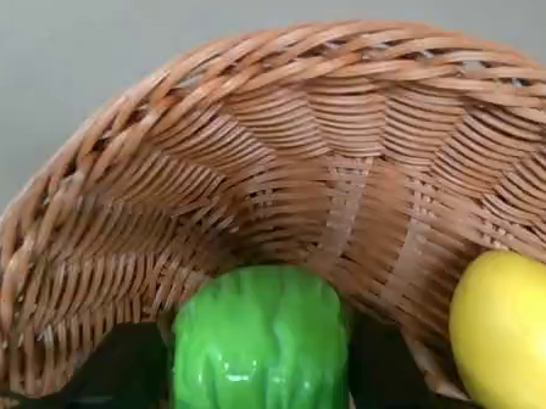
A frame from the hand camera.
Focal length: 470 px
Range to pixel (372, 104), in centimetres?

Looks like 15.2 centimetres.

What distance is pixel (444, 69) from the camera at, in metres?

Around 0.133 metres.

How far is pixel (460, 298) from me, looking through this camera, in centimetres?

The depth is 16.2 centimetres.

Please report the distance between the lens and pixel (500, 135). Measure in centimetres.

Roughly 14.8 centimetres from the viewpoint.

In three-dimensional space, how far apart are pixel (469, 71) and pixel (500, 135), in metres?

roughly 0.027 metres

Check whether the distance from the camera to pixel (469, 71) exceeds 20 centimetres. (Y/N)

N

